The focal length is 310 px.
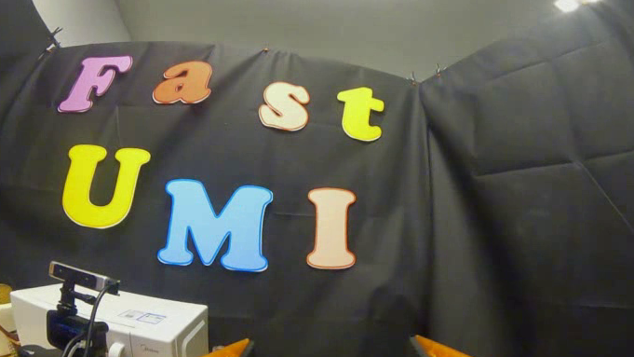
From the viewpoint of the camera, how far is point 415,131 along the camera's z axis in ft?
3.802

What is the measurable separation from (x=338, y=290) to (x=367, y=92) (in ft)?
3.027

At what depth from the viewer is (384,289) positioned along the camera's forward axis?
93.1cm

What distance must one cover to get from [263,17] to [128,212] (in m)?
2.035

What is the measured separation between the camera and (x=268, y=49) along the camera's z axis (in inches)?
49.33

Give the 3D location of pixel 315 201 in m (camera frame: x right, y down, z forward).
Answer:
(-0.007, 0.090, 1.027)

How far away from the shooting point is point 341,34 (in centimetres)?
221.8

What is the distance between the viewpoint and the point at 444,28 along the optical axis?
2050 mm

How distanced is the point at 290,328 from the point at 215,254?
1.199 feet

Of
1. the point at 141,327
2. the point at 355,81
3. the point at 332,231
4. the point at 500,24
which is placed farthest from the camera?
the point at 500,24

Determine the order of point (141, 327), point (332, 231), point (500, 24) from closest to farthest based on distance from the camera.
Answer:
point (141, 327) → point (332, 231) → point (500, 24)

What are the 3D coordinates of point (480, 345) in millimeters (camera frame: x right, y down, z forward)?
(428, 475, 575)

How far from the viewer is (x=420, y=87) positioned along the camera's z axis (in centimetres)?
125.6

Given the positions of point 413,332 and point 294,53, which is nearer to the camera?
point 413,332

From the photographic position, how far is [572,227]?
471 millimetres

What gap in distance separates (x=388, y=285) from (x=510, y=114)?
29.30 inches

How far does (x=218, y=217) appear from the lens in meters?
0.941

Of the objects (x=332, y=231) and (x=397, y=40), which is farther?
(x=397, y=40)

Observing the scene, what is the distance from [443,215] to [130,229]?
103.1 centimetres

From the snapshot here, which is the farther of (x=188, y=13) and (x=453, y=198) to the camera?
(x=188, y=13)

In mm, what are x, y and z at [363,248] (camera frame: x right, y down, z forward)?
(161, 271, 992)

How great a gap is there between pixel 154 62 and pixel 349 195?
106.2 centimetres

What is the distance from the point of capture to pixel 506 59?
0.792 meters
